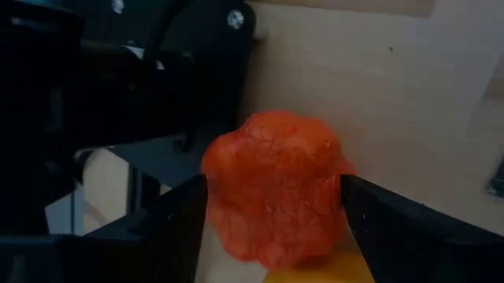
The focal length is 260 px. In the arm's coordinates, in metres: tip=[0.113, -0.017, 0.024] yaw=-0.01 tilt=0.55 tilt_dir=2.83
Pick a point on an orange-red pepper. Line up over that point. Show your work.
Orange-red pepper: at (271, 196)
Where the gripper would land: (277, 188)
Error right in the picture ≈ -0.003 m
Error up in the picture ≈ -0.004 m
Picture right, in the arm's axes = (cos(yaw), sin(yaw)) = (cos(-0.01), sin(-0.01)) = (1.000, -0.010)
Picture up, in the arm's axes = (-sin(yaw), cos(yaw)) = (0.010, 1.000)
Move = error right × picture right + error up × picture up = -0.003 × (1.000, -0.010) + (-0.004) × (0.010, 1.000) = (-0.003, -0.004) m
New position = tip + move = (0.113, -0.017) + (-0.003, -0.004) = (0.110, -0.021) m
Distance to move = √((-0.003)² + (-0.004)²) = 0.005 m
Lined up to begin with (within 0.02 m)? 0.005 < 0.02, so yes
